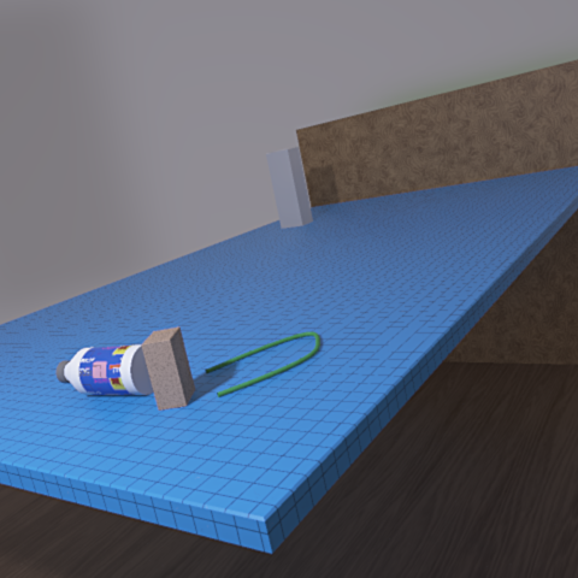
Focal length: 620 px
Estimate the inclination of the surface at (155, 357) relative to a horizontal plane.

About 90 deg.

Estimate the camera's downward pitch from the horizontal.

About 12 deg.

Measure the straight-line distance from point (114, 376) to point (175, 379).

About 97 mm.

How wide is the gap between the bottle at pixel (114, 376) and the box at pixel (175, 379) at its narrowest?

About 29 mm.

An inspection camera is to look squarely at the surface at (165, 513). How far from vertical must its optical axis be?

About 90 deg.

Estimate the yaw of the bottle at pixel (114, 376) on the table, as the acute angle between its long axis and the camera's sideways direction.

About 24 deg.

